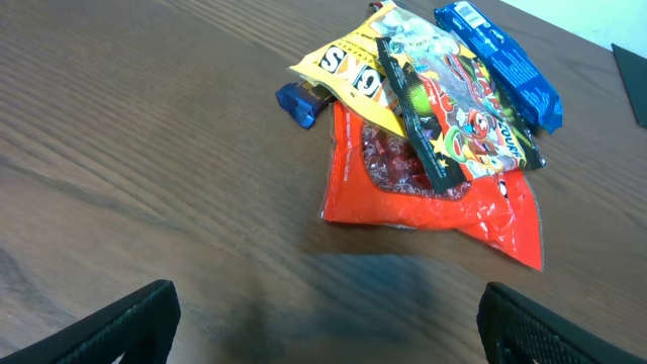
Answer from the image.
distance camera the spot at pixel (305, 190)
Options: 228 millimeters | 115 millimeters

228 millimeters

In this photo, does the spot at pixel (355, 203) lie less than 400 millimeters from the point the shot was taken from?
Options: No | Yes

Yes

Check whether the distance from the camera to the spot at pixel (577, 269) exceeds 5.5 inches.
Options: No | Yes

Yes

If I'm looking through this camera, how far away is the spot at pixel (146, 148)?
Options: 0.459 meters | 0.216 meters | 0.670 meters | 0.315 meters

0.216 meters

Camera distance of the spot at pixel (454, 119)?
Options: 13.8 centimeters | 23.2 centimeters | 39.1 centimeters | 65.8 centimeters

23.2 centimeters

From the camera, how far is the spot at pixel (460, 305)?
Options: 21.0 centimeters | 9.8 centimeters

21.0 centimeters

